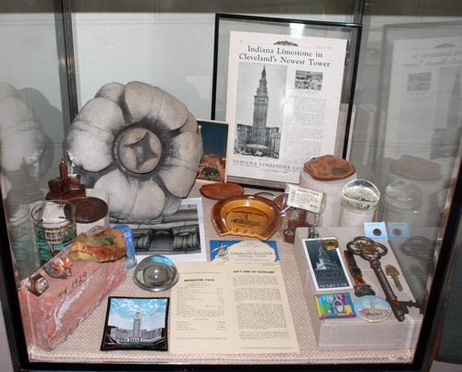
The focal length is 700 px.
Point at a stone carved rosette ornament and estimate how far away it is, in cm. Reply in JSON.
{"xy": [136, 150], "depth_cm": 138.6}
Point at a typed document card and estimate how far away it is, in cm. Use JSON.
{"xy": [230, 310], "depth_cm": 121.6}
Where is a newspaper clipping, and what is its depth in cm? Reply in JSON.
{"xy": [282, 102], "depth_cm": 150.1}
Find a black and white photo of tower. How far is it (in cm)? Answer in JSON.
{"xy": [261, 110], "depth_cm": 151.0}
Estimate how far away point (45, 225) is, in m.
1.201
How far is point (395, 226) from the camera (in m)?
1.313
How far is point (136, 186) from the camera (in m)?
1.398
